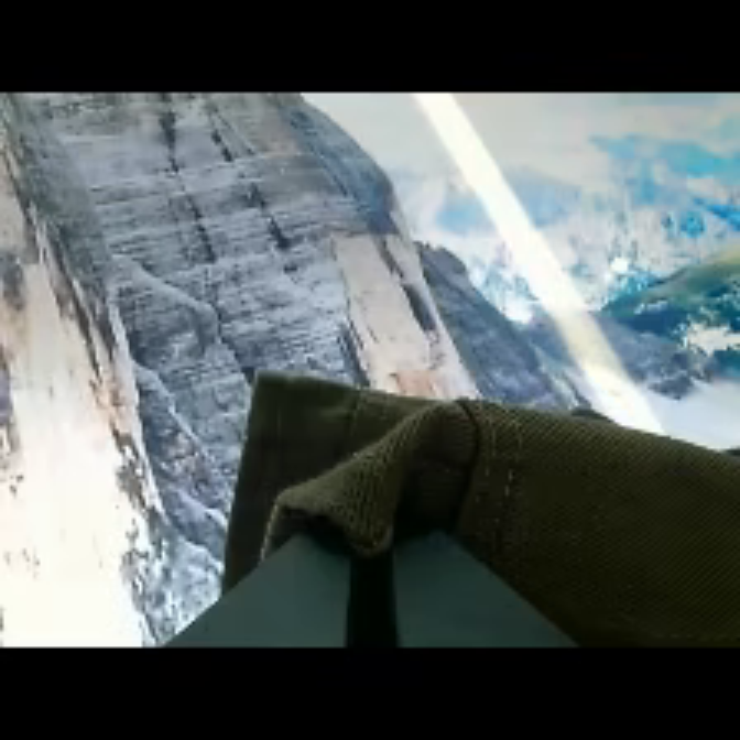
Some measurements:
**Question:** camera to the spot at 414,298 distance pls
Use centimetres. Digits only.
**Answer:** 45.1

**Question:** How much is the distance from the spot at 120,417 to the spot at 414,298, in centimetres? Digits only.
**Answer:** 17.6

**Question:** Could you estimate how far the spot at 454,120 is from the camera, in centimetres? Digits only.
**Answer:** 53.9

